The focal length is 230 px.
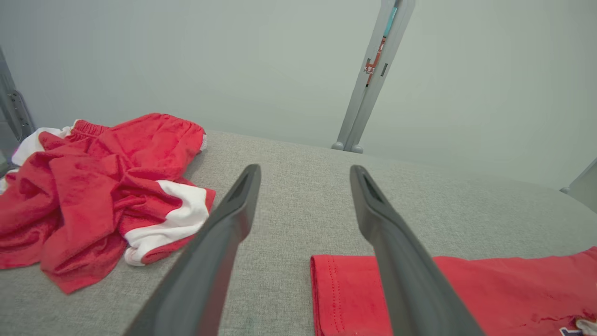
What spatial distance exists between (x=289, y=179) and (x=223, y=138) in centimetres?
14.9

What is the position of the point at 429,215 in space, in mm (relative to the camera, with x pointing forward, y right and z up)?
(305, 179, -74)

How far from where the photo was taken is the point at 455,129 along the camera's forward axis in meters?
0.721

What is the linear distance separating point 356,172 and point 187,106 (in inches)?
26.91

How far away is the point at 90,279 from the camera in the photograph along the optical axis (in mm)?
163

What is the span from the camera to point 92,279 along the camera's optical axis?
0.539 ft

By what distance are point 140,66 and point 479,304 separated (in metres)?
0.813

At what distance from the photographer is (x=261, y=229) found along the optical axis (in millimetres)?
233

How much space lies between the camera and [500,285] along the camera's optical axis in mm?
211

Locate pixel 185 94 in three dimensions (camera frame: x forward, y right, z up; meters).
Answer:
(0.643, -0.320, 0.192)

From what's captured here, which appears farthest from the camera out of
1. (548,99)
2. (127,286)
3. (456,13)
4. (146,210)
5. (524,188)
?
(548,99)

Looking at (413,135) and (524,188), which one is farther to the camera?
(413,135)

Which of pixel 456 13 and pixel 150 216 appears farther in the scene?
pixel 456 13

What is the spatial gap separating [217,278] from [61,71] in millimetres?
876

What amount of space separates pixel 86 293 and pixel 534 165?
4.035ft

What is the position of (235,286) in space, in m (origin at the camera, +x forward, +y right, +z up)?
(0.183, -0.051, -0.103)

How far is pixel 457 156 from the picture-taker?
2.549ft

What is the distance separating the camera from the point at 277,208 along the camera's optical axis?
259mm

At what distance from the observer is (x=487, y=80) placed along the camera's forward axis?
63.7 cm

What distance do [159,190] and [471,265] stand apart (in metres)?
0.313

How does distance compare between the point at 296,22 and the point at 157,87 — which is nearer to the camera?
the point at 296,22

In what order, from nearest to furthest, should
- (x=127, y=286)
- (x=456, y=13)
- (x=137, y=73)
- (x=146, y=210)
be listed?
(x=127, y=286) → (x=146, y=210) → (x=456, y=13) → (x=137, y=73)

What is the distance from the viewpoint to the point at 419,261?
6.2cm
